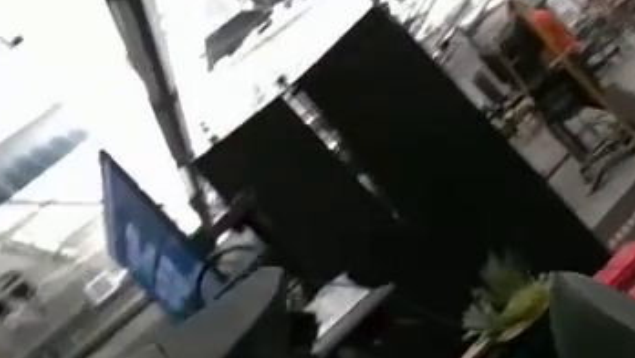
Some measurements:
The distance between the lens and the spot at pixel <320, 298> is 1.56 metres.
The distance between the lens and the spot at pixel <81, 106> is 4.11 metres.
The depth of the spot at pixel <334, 148> is 2.84 metres.
The depth at the spot at pixel <533, 72> is 4.59 metres.
Measured from the camera, the spot at pixel <225, 148> is 2.84 metres away.
